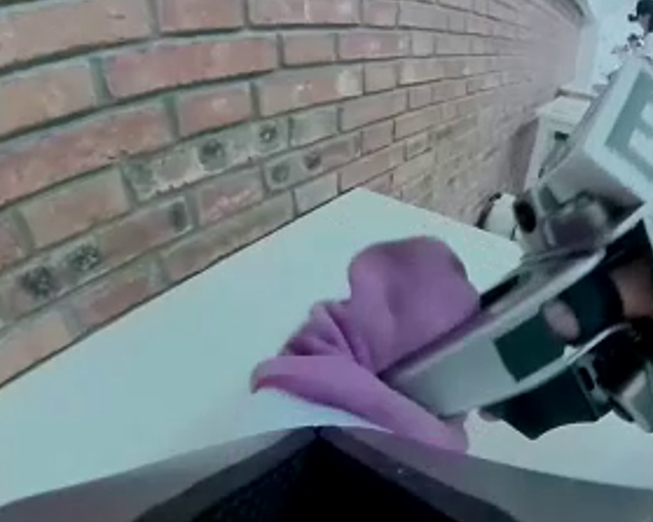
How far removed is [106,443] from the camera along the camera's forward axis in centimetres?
27.5

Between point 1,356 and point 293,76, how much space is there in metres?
0.515

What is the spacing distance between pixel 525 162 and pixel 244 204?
2157 millimetres

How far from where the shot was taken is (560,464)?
0.886 ft

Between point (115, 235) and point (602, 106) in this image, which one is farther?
point (115, 235)

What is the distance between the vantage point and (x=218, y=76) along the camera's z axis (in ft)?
1.271

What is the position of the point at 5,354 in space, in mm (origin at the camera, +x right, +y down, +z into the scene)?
(-346, 103, 295)

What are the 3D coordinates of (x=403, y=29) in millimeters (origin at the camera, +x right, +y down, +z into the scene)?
(159, -466, 632)

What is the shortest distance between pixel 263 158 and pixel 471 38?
0.816 m

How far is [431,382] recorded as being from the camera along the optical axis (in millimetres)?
134

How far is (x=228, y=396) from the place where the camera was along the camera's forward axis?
33.1cm

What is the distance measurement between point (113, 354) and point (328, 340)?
326 mm

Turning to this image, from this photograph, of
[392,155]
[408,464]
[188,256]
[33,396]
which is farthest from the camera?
[392,155]

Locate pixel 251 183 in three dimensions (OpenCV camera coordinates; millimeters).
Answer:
(-106, -111, 490)

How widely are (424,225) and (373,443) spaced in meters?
0.523

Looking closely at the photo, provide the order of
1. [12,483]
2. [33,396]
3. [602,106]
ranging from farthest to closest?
[33,396] → [12,483] → [602,106]

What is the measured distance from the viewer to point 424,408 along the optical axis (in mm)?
137

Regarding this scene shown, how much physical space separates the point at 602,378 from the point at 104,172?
17.24 inches

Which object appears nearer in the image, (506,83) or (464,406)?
(464,406)

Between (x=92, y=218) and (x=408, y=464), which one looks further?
(x=92, y=218)

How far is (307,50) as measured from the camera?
1.561 feet

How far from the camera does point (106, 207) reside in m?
0.342

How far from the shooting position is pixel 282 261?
502mm
